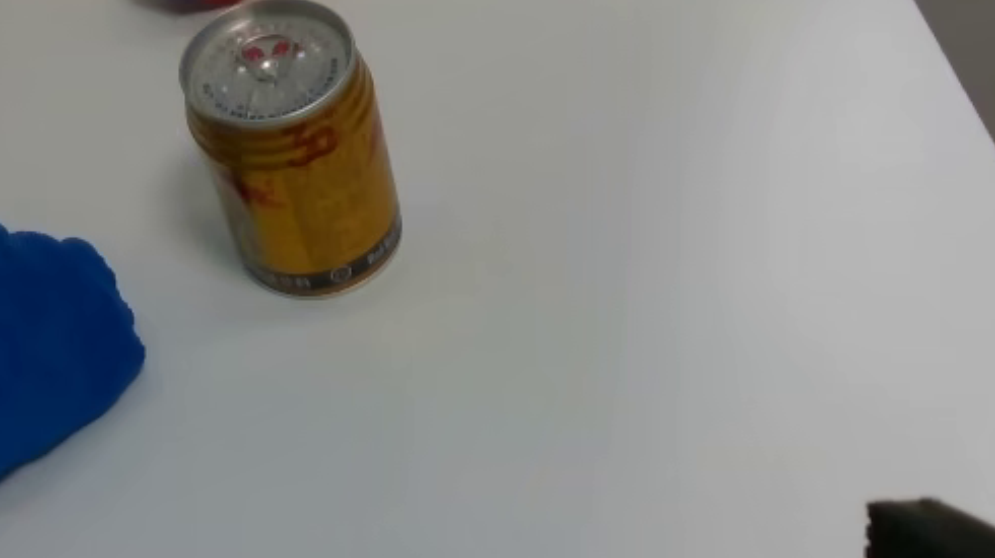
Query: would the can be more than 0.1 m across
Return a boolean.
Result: false
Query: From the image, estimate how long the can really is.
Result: 0.109 m
